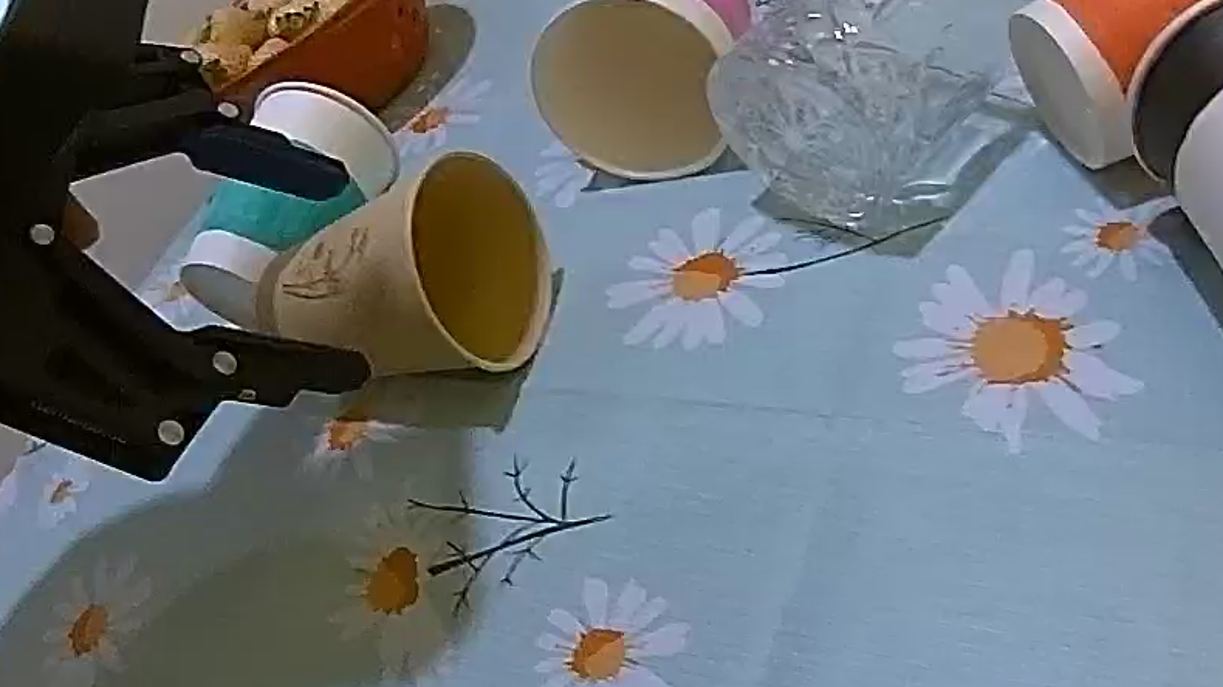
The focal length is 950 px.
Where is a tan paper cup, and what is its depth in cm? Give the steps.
Pixel: (395, 307)
Endpoints: (360, 209), (469, 369)
Span in pixels = √((469 - 360)² + (369 - 209)²) = 194 px
True span ≈ 6.1 cm
Depth = focal length · true span / span in pixels = 950 · 6.1 / 194 = 29.9 cm
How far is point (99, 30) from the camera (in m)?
0.153
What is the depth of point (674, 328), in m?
0.293
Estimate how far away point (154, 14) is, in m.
0.720
